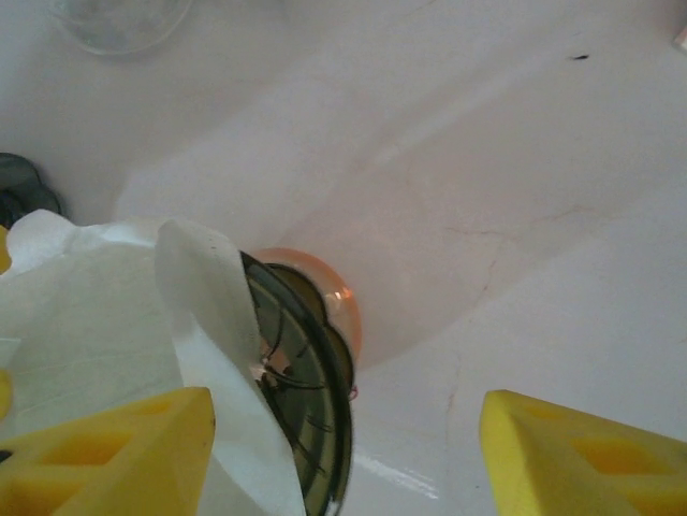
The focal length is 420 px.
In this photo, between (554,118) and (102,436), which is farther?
(554,118)

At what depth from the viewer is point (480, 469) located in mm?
262

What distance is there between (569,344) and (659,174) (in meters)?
0.12

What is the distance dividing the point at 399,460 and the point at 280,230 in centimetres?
16.5

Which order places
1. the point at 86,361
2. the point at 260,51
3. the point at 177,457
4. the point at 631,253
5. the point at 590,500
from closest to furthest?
the point at 590,500, the point at 177,457, the point at 86,361, the point at 631,253, the point at 260,51

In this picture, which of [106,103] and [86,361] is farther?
[106,103]

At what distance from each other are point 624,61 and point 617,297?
0.15 metres

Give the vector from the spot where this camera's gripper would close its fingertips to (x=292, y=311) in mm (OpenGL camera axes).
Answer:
(-14, 20, -15)

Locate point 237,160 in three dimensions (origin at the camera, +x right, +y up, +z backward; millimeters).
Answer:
(-69, 65, -280)

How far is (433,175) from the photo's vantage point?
27.0 centimetres

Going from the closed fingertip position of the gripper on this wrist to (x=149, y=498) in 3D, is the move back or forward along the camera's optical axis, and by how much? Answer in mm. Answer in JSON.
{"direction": "back", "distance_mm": 28}

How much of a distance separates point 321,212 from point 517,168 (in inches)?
5.04

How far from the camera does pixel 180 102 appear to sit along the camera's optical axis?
0.28 meters

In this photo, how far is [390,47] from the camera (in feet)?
0.90

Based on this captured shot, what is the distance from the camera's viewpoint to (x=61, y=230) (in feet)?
0.34

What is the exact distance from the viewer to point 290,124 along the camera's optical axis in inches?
10.94

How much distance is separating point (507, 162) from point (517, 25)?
9.0cm

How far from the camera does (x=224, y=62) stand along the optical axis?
0.28 metres

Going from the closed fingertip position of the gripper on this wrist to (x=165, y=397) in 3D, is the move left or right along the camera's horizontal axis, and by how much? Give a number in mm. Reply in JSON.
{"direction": "left", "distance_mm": 37}

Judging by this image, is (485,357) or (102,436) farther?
(485,357)

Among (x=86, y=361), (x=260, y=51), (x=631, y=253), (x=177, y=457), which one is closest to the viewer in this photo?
(x=177, y=457)

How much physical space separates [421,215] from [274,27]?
0.524ft

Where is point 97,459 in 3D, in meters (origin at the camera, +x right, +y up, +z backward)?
(-0.043, -0.035, -0.073)

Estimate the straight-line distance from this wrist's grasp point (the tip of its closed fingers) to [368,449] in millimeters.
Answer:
196

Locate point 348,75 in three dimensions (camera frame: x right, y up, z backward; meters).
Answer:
(0.005, 0.120, -0.276)

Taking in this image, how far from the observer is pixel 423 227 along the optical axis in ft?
0.89

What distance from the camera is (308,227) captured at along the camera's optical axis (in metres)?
0.28
